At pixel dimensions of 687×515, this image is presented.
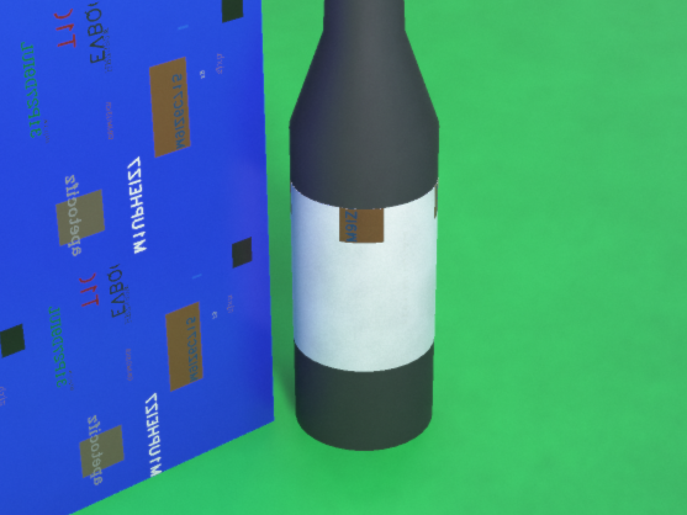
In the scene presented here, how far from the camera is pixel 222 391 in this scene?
70.3 cm

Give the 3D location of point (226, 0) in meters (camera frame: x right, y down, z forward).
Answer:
(-0.044, -0.096, 0.627)

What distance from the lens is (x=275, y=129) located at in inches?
39.24

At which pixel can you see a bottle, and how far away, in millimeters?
[364, 195], 653 millimeters

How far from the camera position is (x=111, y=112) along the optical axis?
0.61 meters

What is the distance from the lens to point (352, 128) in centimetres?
64.4

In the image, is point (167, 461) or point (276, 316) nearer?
point (167, 461)

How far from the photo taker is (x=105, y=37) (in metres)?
0.60

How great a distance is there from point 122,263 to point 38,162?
0.06 metres

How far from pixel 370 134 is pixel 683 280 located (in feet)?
0.84

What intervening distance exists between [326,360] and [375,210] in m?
0.07

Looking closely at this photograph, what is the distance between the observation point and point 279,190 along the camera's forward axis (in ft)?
3.04

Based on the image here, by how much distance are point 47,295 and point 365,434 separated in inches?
6.19

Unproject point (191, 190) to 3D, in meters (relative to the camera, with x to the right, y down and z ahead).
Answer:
(-0.059, -0.026, 0.651)

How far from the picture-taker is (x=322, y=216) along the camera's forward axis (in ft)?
2.17

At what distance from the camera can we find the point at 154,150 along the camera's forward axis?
63.2 cm
